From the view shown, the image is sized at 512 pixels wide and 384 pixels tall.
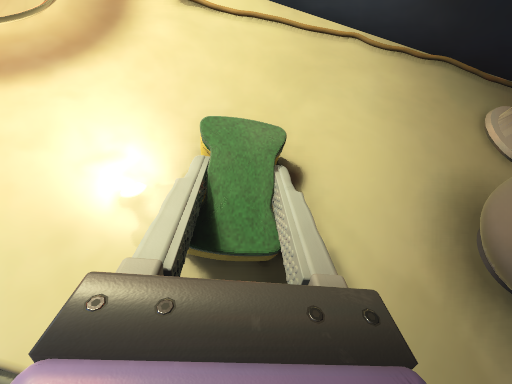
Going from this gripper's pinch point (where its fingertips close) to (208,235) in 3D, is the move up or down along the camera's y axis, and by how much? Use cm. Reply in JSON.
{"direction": "down", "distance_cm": 4.0}

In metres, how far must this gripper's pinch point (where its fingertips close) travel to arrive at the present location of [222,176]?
0.027

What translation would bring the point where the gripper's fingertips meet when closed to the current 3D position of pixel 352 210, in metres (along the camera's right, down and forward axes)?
(0.090, 0.031, 0.017)

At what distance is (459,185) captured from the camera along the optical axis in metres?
0.214

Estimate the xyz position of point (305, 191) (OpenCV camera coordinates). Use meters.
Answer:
(0.041, 0.000, 0.185)

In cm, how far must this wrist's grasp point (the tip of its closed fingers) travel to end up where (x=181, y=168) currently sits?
4.8

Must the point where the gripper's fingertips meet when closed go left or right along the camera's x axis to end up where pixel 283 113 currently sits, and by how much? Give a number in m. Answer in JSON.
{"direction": "right", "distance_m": 0.038}

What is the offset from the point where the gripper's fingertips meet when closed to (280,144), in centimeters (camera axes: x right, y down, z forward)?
(2.9, -1.8, -0.6)

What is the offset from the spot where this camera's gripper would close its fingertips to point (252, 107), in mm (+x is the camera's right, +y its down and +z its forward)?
(8, -65, 49)

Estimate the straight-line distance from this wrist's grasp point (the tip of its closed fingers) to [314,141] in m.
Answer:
0.084

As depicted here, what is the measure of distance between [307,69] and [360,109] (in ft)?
0.246

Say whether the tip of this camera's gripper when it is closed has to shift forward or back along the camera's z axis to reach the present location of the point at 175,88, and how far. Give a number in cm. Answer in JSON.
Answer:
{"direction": "forward", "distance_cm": 4.4}

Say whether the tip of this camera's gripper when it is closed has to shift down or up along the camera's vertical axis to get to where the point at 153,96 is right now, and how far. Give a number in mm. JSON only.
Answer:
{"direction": "up", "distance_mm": 70}

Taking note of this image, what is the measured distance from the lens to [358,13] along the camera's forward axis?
31.6cm

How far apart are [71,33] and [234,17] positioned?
17.5 cm

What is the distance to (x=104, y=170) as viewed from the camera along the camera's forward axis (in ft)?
0.544

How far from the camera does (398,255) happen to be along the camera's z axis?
173 millimetres

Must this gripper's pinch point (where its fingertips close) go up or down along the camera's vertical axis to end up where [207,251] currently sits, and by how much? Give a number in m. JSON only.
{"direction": "down", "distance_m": 0.049}

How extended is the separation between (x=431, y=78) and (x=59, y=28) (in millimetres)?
421

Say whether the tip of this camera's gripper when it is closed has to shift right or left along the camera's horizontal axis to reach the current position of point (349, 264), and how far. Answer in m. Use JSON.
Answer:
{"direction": "right", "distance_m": 0.079}
